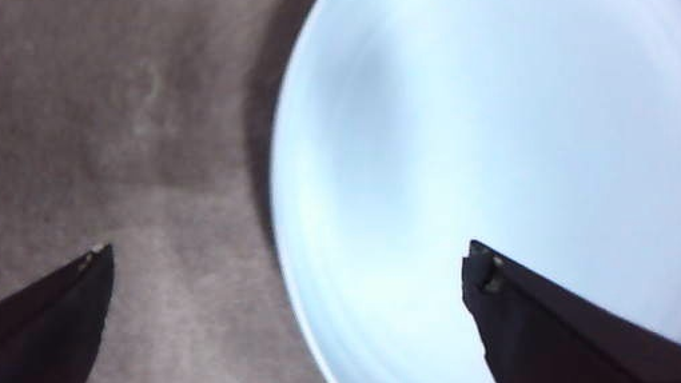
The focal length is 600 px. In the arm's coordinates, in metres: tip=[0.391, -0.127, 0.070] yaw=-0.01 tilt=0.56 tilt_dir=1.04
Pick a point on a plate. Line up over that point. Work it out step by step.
Plate: pixel (494, 86)
Going straight down, the gripper lands at: (238, 250)
Error right in the image ≈ 0.088 m
Error up in the image ≈ 0.055 m
Image right, in the arm's axes = (cos(yaw), sin(yaw)) = (cos(-0.01), sin(-0.01)) = (1.000, -0.010)
Image up, in the arm's axes = (-sin(yaw), cos(yaw)) = (0.010, 1.000)
Move = error right × image right + error up × image up = 0.088 × (1.000, -0.010) + 0.055 × (0.010, 1.000) = (0.089, 0.054) m
New position = tip + move = (0.391, -0.127) + (0.089, 0.054) = (0.480, -0.073) m
Length of the move = √(0.089² + 0.054²) = 0.104 m
Already lined up (within 0.02 m)? 0.104 ≥ 0.02, so no
